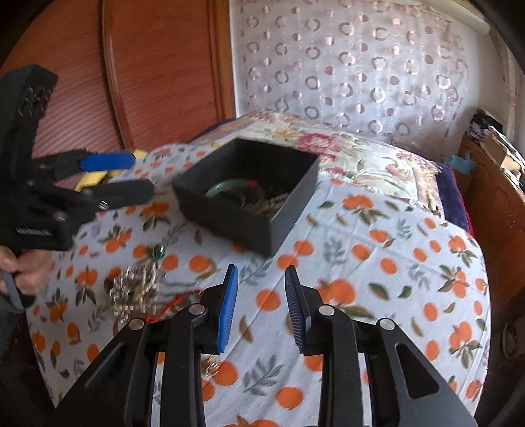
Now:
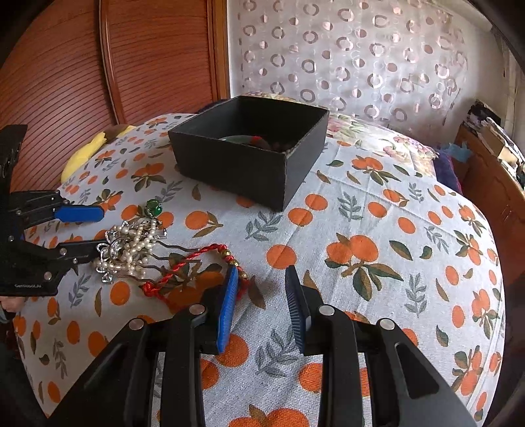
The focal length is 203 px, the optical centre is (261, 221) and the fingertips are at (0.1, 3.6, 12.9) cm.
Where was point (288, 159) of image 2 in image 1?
[273, 220]
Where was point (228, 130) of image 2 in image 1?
[226, 174]
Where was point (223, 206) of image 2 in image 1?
[222, 251]
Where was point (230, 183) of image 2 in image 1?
[226, 232]
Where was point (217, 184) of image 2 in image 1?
[216, 230]
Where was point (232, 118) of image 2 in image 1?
[229, 161]
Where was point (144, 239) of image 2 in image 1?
[150, 281]
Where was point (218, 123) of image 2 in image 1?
[217, 166]
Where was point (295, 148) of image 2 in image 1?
[282, 205]
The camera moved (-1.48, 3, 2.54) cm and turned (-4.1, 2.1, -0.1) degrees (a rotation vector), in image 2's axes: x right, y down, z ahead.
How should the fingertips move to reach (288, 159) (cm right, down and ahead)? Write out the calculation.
Match in image 1: (273, 220)
Lens distortion: small
Corrected for the turn = (273, 220) rotated by (4.1, -2.1, 0.1) degrees = (266, 205)
Parallax in y = 205 - 159 = 46 px
Pixels from centre = 205 - 221 = -16 px
Depth = (focal length * move down - pixels from centre * move ahead) / parallax = (203 * 3 - (-16) * 2.54) / 46 = (609 - (-40.64)) / 46 = 649.64 / 46 = 14.1 cm
Right of the camera ≈ 2.0 cm
Down from the camera ≈ -4.5 cm
Offset = (right, down, depth) - fingertips = (2.0, -4.5, 14.1) - (0.1, 3.6, 12.9) = (1.9, -8.1, 1.2) cm
Between the fingers? no
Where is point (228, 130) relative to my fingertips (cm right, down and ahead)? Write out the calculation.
Match in image 1: (226, 174)
Lens distortion: too large to triangulate
Depth by eye ≈ 24.6 cm
Right of the camera ≈ -4.3 cm
Down from the camera ≈ -12.0 cm
Offset = (right, down, depth) - fingertips = (-4.3, -12.0, 24.6) - (0.1, 3.6, 12.9) = (-4.4, -15.6, 11.7) cm
Between the fingers? no
